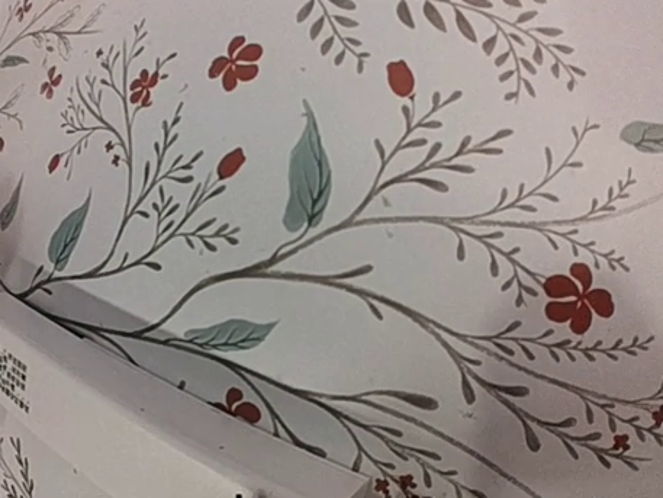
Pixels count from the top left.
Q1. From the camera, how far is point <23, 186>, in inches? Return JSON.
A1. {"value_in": 6.7}

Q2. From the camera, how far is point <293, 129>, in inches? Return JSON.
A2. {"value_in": 4.8}

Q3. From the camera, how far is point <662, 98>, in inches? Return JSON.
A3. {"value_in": 3.4}

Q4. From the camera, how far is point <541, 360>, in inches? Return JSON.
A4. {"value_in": 3.7}

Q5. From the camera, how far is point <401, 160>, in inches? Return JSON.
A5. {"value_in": 4.3}

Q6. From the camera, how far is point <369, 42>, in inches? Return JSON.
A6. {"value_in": 4.5}

